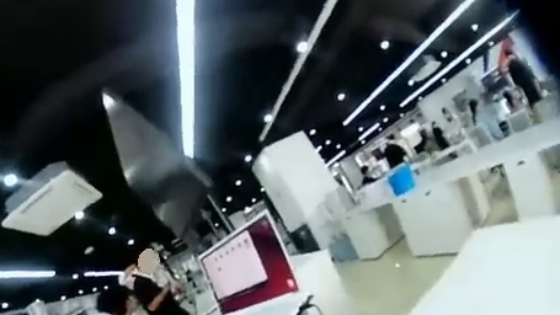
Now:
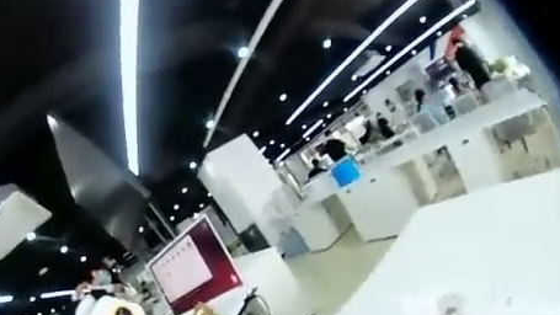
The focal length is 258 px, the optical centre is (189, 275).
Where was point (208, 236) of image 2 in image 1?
[268, 236]
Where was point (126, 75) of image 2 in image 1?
[184, 59]
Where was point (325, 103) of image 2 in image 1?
[382, 107]
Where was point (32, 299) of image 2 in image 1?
[75, 276]
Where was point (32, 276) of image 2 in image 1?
[77, 254]
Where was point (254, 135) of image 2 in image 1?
[311, 133]
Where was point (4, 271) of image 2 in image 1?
[49, 247]
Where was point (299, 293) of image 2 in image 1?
[345, 301]
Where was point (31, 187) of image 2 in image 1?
[82, 166]
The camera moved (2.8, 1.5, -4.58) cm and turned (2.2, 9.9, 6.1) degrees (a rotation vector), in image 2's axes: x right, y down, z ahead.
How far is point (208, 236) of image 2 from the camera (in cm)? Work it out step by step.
In image 1: (268, 236)
Lens distortion: small
With the camera's turn undone = (268, 236) rotated by (-2.2, -9.9, -6.1) degrees = (217, 242)
Shift in x = 217 − 208 = 9 px, too small to triangulate
Depth ≈ 75.2 cm
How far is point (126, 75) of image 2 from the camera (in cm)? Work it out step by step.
In image 1: (184, 59)
Lens distortion: too large to triangulate
Depth ≈ 178.8 cm
